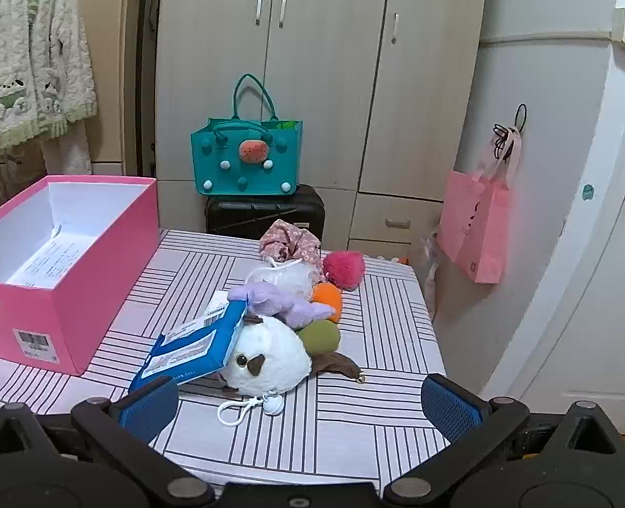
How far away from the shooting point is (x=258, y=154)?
39.75 inches

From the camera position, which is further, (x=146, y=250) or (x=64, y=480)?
(x=146, y=250)

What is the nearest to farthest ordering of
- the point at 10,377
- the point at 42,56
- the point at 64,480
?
the point at 64,480 → the point at 10,377 → the point at 42,56

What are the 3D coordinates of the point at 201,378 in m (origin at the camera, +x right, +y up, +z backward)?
(-0.109, -0.121, -0.346)

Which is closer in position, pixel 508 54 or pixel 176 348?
pixel 176 348

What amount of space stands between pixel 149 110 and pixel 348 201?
2.651ft

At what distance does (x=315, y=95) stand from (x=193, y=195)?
53.2 cm

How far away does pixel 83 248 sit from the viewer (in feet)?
1.687

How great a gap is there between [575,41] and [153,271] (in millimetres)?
1002

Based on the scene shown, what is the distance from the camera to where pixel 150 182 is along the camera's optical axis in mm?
503

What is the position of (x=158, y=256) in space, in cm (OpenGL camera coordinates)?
(-22.7, -0.1, -52.9)

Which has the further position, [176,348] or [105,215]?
[105,215]

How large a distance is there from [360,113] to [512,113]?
49.1cm

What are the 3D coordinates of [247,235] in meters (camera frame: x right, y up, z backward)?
(-0.191, 0.056, -1.106)

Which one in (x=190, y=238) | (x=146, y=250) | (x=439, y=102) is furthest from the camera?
(x=439, y=102)

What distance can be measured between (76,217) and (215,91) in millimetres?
739

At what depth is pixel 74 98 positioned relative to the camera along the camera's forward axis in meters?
0.987

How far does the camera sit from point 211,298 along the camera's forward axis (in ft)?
1.516

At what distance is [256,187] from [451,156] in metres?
0.714

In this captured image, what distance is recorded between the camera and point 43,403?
10.77 inches

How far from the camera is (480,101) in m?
1.159

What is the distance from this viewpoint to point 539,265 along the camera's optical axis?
781mm

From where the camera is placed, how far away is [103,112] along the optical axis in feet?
3.858
